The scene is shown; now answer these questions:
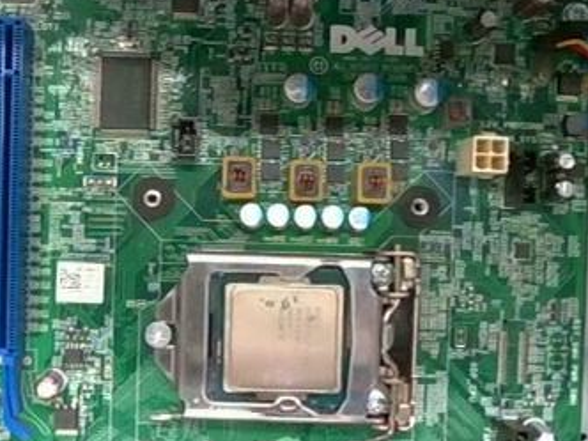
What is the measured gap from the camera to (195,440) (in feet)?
0.641

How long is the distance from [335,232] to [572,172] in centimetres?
7.0

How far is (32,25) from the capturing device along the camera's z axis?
195 millimetres

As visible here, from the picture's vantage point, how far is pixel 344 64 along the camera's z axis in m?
0.203

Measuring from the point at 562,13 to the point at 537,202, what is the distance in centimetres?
5.5

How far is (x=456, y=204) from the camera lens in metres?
0.205

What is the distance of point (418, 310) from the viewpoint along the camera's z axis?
20.3 cm

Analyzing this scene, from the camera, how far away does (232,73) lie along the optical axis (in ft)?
0.655

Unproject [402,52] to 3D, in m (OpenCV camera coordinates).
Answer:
(0.031, -0.048, 0.204)

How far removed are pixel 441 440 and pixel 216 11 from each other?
0.454 feet

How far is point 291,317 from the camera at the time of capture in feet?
0.634

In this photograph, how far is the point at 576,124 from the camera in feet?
0.673

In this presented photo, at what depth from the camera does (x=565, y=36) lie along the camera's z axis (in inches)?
7.91

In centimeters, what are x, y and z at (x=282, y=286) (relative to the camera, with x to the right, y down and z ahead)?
(-0.3, 1.8, 19.4)

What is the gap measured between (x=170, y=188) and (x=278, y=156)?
0.032 metres

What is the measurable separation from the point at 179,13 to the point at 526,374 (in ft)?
0.470

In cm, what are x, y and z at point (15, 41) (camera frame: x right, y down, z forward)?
(-7.4, -4.8, 18.4)

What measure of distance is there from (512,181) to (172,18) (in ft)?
0.350
